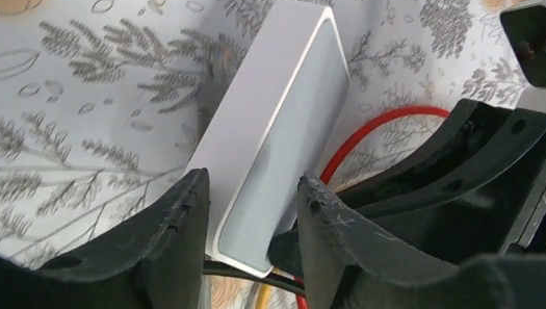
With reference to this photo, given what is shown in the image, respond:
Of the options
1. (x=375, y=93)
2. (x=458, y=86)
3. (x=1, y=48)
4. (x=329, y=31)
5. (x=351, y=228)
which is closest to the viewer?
(x=351, y=228)

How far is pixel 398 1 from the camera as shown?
0.870ft

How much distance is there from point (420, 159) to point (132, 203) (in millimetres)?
132

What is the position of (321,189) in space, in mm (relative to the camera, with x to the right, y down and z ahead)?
(13, 9, 123)

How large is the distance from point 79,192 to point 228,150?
6.8cm

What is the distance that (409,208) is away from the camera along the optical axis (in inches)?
7.18

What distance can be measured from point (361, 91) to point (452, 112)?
5.5 cm

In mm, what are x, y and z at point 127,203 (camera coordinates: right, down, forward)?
(-62, 21, 190)

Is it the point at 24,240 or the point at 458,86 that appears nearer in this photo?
the point at 24,240

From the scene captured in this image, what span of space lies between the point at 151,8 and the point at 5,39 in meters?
0.055

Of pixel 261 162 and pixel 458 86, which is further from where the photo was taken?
pixel 458 86

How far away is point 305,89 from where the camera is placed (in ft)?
0.570

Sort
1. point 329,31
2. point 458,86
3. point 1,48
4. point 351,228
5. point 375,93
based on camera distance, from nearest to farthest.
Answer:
point 351,228 → point 1,48 → point 329,31 → point 375,93 → point 458,86

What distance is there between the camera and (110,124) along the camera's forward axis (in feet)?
0.585

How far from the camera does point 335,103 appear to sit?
0.699ft

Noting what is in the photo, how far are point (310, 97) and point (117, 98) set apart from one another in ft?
0.256

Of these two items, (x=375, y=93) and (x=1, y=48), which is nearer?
(x=1, y=48)

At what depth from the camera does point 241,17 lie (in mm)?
204

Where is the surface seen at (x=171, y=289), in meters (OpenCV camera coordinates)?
(-0.020, 0.026, 0.086)

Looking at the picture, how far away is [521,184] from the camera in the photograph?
170 millimetres

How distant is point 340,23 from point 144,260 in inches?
7.76

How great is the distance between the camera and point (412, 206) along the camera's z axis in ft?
0.597

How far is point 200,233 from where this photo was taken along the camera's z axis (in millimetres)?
126
